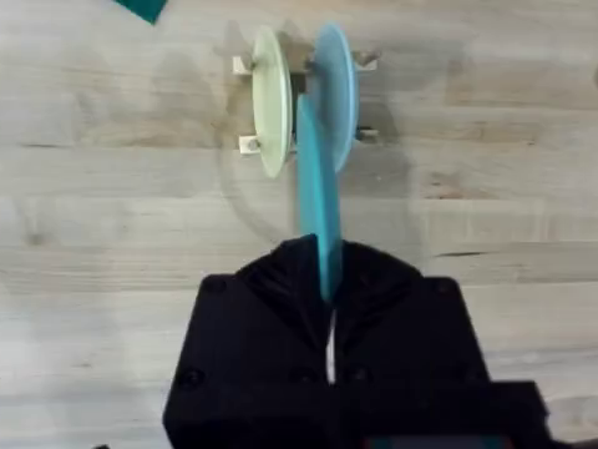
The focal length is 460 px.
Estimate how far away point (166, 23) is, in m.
0.390
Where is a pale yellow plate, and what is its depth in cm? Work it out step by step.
Position in the image: (272, 70)
Endpoints: (268, 27), (276, 174)
Apparent size = √((276 - 268)² + (174 - 27)²) = 147 px
Physical size ≈ 10.4 cm
Distance = focal length · physical size / apparent size = 460 · 10.4 / 147 = 32.5 cm
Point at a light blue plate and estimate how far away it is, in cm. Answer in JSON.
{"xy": [333, 82], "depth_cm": 33.9}
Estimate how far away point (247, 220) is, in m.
0.435
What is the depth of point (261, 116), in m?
0.389
